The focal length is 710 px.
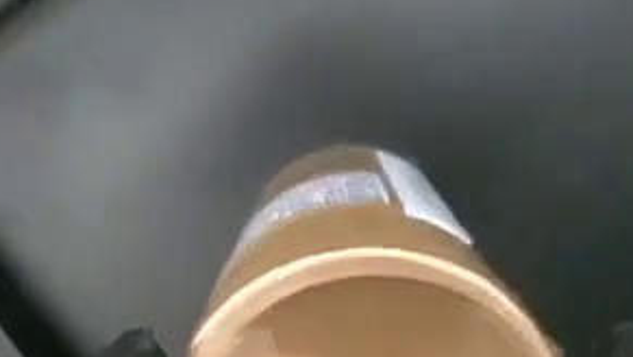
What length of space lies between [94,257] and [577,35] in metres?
0.156

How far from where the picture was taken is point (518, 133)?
207 millimetres

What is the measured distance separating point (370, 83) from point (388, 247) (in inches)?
4.42

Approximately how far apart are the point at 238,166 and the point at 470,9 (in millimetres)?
79

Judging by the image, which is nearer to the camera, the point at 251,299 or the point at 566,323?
the point at 251,299

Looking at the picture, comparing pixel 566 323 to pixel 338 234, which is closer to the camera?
pixel 338 234

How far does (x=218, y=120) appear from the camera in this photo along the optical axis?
0.207 m

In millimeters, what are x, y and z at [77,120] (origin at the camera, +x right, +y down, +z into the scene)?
(-70, -16, 208)

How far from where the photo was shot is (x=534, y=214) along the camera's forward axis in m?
0.211

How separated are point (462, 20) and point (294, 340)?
0.125 m

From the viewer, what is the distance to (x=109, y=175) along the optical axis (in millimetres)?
211

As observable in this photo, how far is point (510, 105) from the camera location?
0.673 feet

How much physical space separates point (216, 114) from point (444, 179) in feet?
0.228

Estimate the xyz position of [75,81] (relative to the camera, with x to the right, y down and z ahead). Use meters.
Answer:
(-0.069, -0.027, 0.205)

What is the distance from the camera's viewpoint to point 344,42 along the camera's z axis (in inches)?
7.97

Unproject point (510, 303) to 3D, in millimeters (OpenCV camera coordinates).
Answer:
(27, 18, 98)

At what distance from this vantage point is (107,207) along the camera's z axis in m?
0.213

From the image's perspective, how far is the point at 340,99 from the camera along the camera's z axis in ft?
0.674

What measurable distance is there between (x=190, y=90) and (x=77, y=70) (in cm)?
3.3

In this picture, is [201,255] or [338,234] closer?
[338,234]

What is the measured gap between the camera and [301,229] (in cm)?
11.6
